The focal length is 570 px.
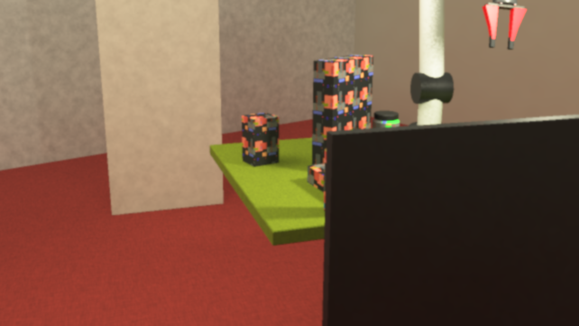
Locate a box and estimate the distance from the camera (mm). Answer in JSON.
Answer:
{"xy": [340, 97], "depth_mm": 1380}

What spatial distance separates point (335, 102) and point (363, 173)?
64.1 centimetres

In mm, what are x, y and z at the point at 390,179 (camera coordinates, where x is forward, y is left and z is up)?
(759, -134, -22)

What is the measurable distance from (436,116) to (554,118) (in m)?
0.935

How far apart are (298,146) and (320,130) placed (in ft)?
0.925

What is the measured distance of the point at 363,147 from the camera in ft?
2.408

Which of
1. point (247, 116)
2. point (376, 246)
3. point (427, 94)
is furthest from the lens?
point (427, 94)

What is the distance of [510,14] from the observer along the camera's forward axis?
1330 mm

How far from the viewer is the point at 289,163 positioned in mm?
1507

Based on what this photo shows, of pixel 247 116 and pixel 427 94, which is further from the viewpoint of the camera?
pixel 427 94

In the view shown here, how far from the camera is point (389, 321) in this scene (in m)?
0.823

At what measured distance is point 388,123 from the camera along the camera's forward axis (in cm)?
138.0

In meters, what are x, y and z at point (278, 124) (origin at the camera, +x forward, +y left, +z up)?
(1.476, 0.029, 0.100)

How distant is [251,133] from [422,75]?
600 millimetres

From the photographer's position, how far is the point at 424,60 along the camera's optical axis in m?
1.729

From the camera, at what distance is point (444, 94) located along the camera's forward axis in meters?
1.725

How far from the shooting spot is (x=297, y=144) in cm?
168.8
